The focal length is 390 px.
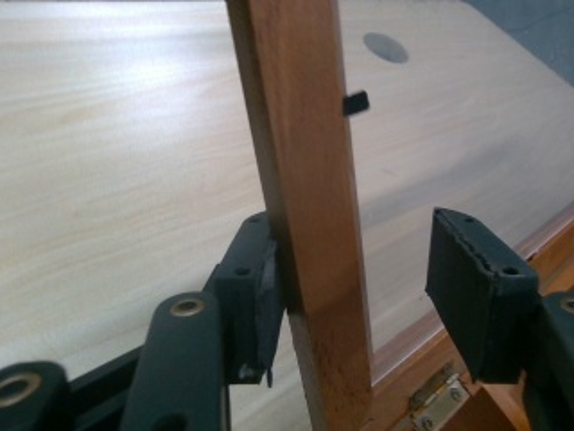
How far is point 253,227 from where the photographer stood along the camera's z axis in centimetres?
8.9

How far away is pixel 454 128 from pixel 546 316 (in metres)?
0.07

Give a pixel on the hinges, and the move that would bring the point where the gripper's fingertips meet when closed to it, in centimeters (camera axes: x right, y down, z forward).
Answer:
(434, 401), offset (2.6, 4.9, 0.2)

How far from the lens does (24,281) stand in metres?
0.17

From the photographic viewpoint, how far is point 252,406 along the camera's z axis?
0.525 feet

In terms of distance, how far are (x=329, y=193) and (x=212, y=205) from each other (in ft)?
0.47

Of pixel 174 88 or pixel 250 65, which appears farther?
pixel 174 88

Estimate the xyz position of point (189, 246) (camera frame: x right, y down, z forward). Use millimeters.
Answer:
(-47, 15, 195)

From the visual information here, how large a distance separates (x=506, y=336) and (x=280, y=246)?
0.04 m

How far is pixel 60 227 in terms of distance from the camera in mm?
185

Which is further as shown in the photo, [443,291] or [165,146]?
[165,146]

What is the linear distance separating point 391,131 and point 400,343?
0.196 feet

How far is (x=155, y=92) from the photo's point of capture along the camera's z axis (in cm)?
25.2

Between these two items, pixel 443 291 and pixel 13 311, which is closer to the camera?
pixel 443 291

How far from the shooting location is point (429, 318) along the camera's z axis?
12.0 cm

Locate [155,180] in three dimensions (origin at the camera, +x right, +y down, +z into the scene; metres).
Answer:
(-0.070, -0.019, 0.214)

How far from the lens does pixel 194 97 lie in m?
0.26

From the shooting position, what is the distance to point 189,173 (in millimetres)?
222
